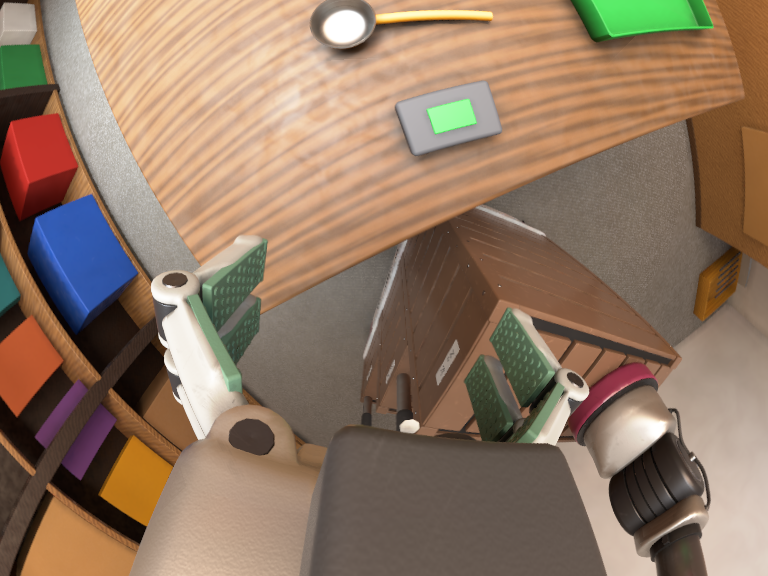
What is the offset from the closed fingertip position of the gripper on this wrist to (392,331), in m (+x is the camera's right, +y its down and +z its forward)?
(0.027, 0.107, 0.683)

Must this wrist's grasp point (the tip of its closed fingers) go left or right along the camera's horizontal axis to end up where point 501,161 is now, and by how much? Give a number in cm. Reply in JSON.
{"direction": "right", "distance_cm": 13.7}

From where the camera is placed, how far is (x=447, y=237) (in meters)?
0.531

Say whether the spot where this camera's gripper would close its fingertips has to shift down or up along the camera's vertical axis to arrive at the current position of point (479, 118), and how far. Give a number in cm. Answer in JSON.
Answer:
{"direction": "up", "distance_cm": 18.4}

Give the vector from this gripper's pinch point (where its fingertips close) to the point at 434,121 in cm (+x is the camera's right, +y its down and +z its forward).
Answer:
(5.1, -17.6, 11.4)

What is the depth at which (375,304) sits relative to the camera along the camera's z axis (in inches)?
51.31

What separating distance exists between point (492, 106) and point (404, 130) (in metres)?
0.094

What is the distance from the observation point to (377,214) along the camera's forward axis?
329 millimetres

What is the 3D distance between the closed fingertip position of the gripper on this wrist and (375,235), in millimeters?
220

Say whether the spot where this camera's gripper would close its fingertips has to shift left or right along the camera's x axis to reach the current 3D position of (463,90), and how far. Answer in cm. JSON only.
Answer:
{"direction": "right", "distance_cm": 8.1}

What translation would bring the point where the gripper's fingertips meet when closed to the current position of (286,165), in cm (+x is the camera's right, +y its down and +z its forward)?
(-10.9, -15.5, 16.6)

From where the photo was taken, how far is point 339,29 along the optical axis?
0.219 meters

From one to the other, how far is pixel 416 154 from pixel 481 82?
104 mm

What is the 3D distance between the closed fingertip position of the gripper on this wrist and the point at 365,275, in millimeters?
1105

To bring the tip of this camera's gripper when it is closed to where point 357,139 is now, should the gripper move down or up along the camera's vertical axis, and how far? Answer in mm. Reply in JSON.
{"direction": "up", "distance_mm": 176}

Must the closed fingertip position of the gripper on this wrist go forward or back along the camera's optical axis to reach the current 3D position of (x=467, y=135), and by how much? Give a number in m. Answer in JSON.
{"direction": "forward", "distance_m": 0.122}

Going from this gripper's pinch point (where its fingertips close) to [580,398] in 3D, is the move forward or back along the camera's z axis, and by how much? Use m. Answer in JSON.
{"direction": "back", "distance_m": 0.053}

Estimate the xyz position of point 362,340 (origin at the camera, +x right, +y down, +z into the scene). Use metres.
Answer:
(-0.104, 0.255, 1.403)

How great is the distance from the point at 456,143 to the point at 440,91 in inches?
2.21

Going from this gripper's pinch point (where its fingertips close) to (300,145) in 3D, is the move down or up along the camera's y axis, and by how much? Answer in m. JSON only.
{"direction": "up", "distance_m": 0.174}
